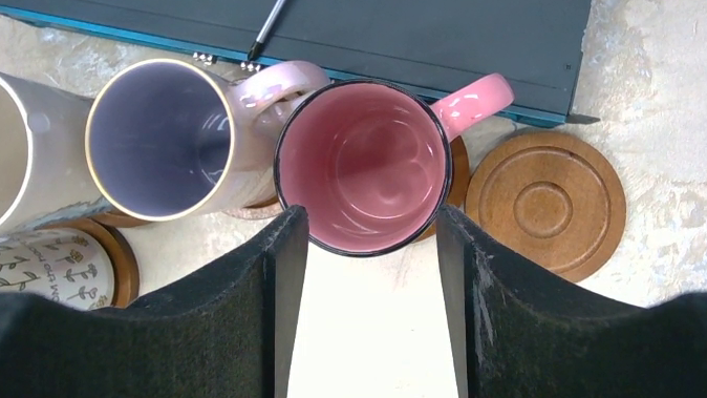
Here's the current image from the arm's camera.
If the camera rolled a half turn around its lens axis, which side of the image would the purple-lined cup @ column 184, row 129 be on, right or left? right
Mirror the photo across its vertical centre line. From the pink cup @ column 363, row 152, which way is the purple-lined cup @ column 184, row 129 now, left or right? right
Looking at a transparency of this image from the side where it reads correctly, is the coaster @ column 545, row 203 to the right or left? right
